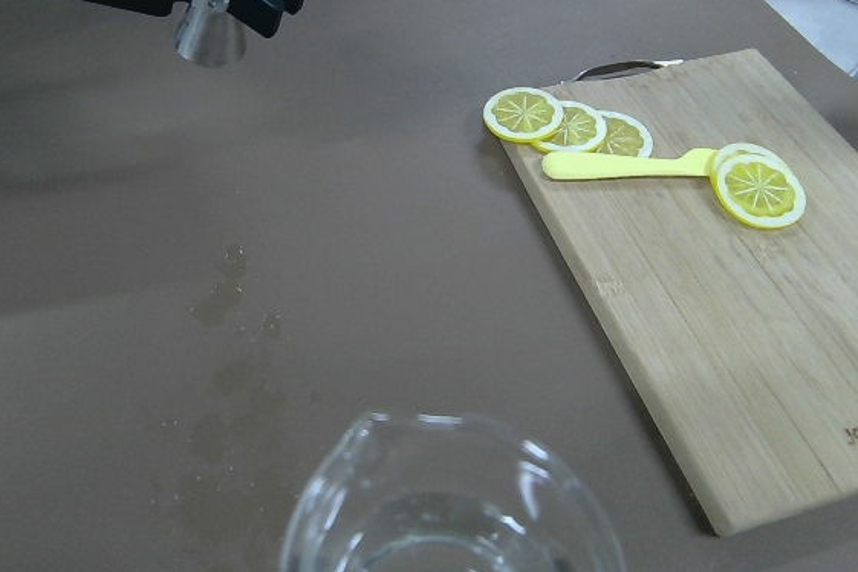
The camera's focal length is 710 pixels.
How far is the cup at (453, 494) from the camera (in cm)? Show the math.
Physical span ~ 15.1 cm
Opposite edges: (302, 494), (591, 494)
Span in the image = 591 - 302 = 289 px
Distance from the camera = focal length * physical span / span in the image = 710 * 15.1 / 289 = 37.1 cm
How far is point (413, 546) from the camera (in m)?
0.350
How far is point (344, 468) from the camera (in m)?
0.377
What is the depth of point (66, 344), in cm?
42.6
